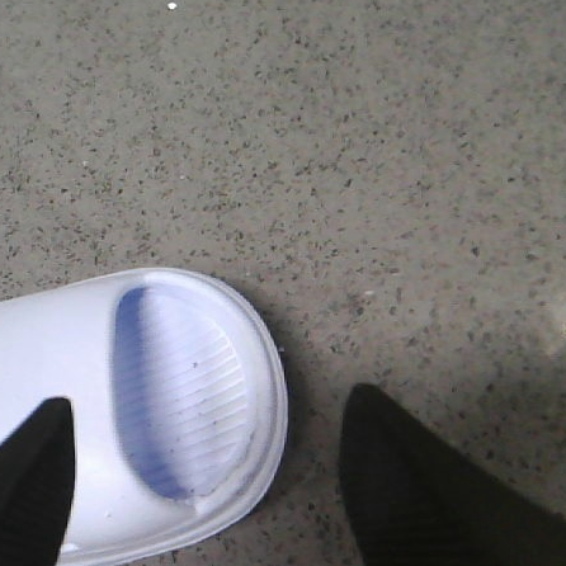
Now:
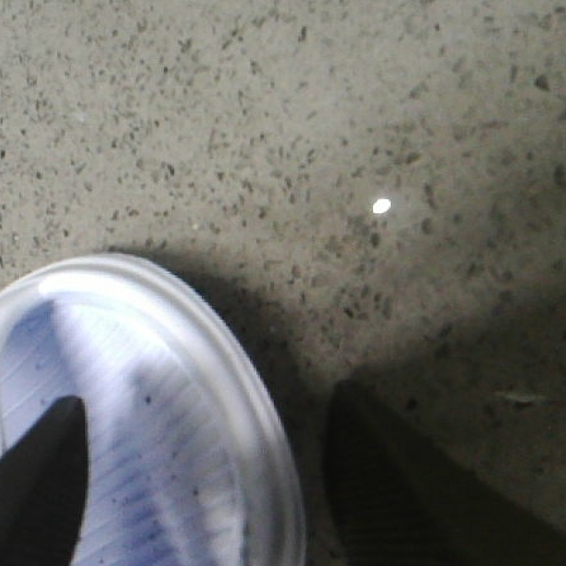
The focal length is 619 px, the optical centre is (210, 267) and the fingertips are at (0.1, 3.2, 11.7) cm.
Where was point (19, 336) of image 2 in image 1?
[124, 302]
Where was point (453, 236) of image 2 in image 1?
[406, 320]
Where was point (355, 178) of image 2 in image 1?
[358, 272]
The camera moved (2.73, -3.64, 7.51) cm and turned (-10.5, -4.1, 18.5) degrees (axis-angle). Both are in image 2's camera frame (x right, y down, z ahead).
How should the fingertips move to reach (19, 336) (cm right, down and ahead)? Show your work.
Match in image 1: (124, 302)
Lens distortion: small
Corrected for the turn = (124, 302) rotated by (10.5, 4.1, -18.5) degrees = (165, 209)
Shift in x = 165 - 19 = 146 px
Pixels from centre = 165 - 210 = -45 px
Depth = (focal length * move right - pixels from centre * move ahead) / shift = (619 * 2.73 - (-45) * 7.51) / 146 = (1689.87 - (-337.95)) / 146 = 2027.82 / 146 = 13.9 cm
Right of the camera = (x - centre x) * depth / focal length = (19 - 210) * 13.9 / 619 = -4.3 cm
Down from the camera = (y - centre y) * depth / focal length = (336 - 267) * 13.9 / 619 = 1.5 cm
From the fingertips = (right, down, depth) - fingertips = (-4.3, 1.5, 13.9) - (0.1, 3.2, 11.7) = (-4.4, -1.7, 2.2) cm
Is that point where the fingertips would close? no
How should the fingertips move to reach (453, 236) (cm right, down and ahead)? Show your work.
Match in image 1: (406, 320)
Lens distortion: small
Corrected for the turn = (406, 320) rotated by (10.5, 4.1, -18.5) degrees = (446, 133)
Shift in y = 133 - 236 = -103 px
Pixels from centre = 133 - 267 = -134 px
Depth = (focal length * move down - pixels from centre * move ahead) / shift = (619 * (-3.64) - (-134) * 7.51) / (-103) = (-2253.16 - (-1006.34)) / (-103) = -1246.82 / (-103) = 12.1 cm
Right of the camera = (x - centre x) * depth / focal length = (453 - 210) * 12.1 / 619 = 4.8 cm
Down from the camera = (y - centre y) * depth / focal length = (236 - 267) * 12.1 / 619 = -0.6 cm
From the fingertips = (right, down, depth) - fingertips = (4.8, -0.6, 12.1) - (0.1, 3.2, 11.7) = (4.7, -3.8, 0.4) cm
Is that point where the fingertips would close? no
